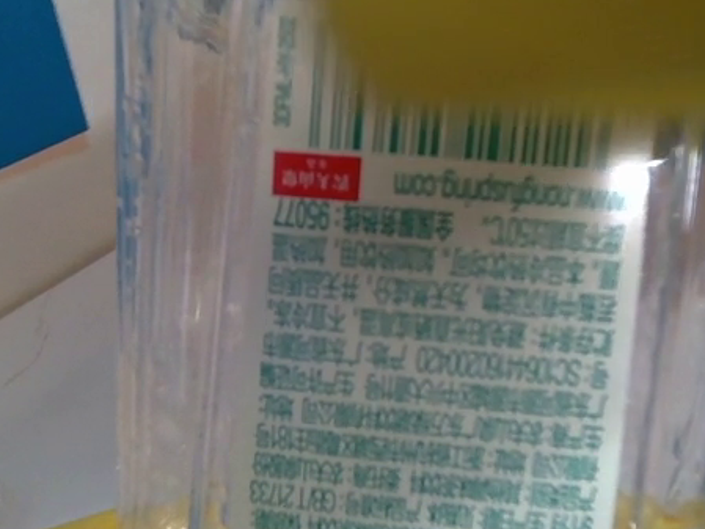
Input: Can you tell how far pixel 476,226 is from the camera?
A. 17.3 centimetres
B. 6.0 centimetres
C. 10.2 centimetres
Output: B.
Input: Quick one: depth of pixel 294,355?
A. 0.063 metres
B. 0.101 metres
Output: A.
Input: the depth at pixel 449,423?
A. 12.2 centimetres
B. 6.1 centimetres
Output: B.
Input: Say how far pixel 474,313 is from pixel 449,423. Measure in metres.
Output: 0.011 metres
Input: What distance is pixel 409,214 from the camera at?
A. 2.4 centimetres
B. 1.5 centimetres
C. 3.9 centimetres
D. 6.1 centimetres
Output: D.
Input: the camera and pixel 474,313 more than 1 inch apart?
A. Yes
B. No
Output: A.
